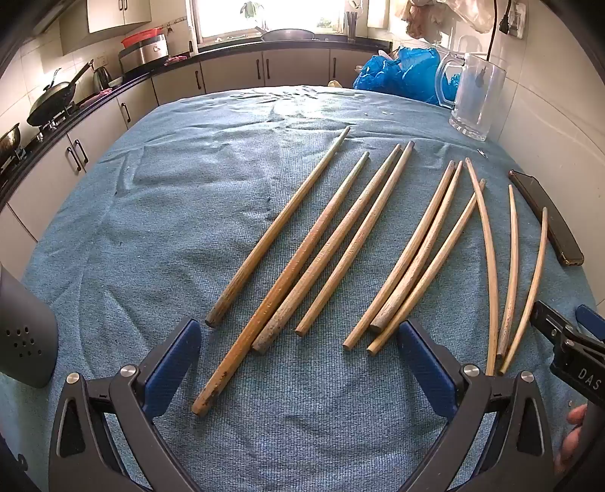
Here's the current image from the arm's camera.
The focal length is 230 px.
point (402, 321) depth estimate:
0.11 m
point (331, 341) z distance from camera:
0.11 m
measured depth of point (317, 357):
0.10 m
camera range to point (155, 197):
0.17 m
point (212, 442) camera distance:
0.08 m
depth at point (168, 101):
1.08 m
